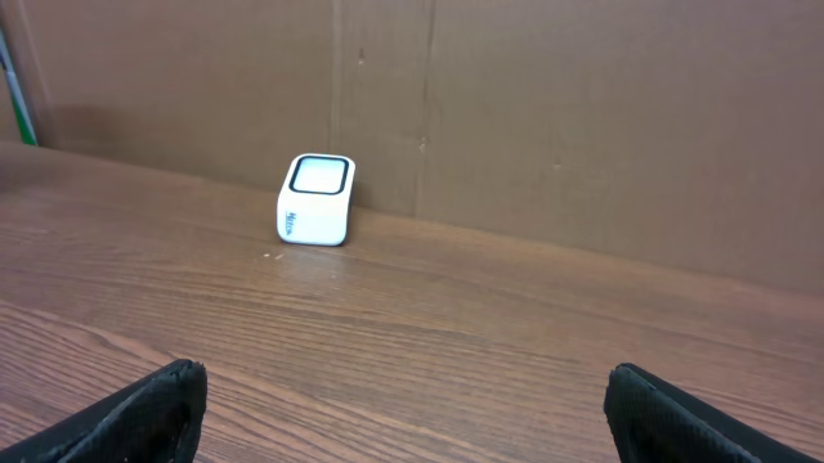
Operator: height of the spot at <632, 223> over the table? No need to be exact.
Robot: 5 centimetres
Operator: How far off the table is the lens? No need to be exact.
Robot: 26 centimetres
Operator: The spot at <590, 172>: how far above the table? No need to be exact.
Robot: 11 centimetres
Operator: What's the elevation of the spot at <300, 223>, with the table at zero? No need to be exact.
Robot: 3 centimetres
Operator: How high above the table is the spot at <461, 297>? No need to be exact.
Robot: 0 centimetres
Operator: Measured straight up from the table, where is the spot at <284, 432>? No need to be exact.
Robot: 0 centimetres
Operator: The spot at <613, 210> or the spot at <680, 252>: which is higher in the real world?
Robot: the spot at <613, 210>
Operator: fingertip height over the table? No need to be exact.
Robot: 19 centimetres
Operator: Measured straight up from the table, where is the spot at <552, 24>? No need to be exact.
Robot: 29 centimetres
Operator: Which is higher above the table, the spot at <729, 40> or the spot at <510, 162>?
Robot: the spot at <729, 40>
